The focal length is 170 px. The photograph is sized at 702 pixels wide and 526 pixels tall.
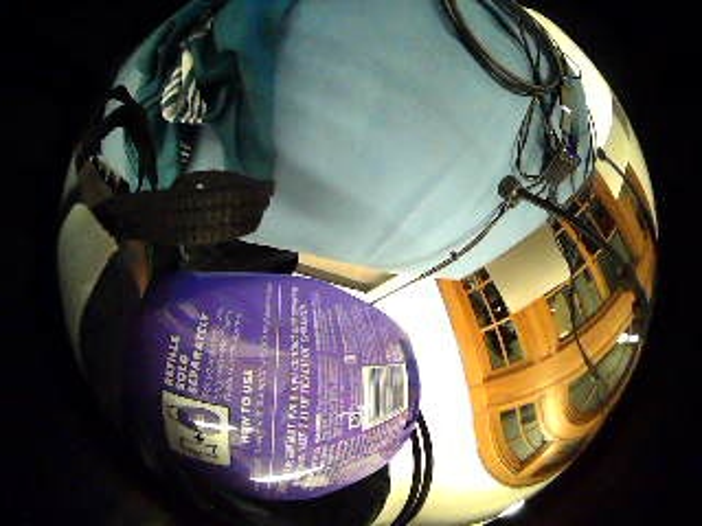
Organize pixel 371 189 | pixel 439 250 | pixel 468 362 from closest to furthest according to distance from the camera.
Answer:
pixel 371 189
pixel 439 250
pixel 468 362

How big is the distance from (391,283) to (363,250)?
1338 mm

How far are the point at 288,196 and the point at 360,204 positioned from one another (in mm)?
78

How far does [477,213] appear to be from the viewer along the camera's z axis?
20.7 cm

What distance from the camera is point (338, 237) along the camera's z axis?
0.222m

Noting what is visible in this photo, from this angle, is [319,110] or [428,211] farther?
[428,211]

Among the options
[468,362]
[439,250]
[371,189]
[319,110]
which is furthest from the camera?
[468,362]

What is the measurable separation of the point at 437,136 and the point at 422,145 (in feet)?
0.057

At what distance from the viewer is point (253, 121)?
0.322ft

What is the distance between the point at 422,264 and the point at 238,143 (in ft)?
1.021

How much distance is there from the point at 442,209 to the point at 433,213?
0.013 m

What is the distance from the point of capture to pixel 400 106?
0.104 metres

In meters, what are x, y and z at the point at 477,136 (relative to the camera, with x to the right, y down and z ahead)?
(0.120, -0.115, 0.122)

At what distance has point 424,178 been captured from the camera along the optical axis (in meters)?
0.162

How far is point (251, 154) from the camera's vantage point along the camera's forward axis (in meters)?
0.120

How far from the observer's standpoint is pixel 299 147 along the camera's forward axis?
0.413ft

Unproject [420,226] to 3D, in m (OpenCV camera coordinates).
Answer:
(0.085, -0.034, 0.218)

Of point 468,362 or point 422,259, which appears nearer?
point 422,259

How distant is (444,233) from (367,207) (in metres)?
0.129

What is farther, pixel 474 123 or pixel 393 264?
pixel 393 264

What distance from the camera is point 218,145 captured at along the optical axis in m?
0.106

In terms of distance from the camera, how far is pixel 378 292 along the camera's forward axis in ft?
5.091

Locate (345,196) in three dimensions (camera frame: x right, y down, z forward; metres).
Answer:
(-0.012, -0.059, 0.172)
